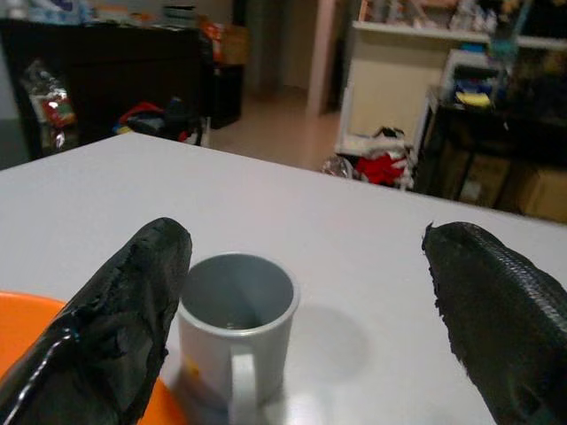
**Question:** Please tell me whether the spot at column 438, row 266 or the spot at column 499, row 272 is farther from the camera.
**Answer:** spot at column 438, row 266

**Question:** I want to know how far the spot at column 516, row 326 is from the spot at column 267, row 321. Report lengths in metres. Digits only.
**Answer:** 0.230

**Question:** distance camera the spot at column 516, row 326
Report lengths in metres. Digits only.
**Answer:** 0.067

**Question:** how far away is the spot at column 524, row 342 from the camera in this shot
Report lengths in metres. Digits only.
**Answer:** 0.065

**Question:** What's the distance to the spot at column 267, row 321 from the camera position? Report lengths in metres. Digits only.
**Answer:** 0.279

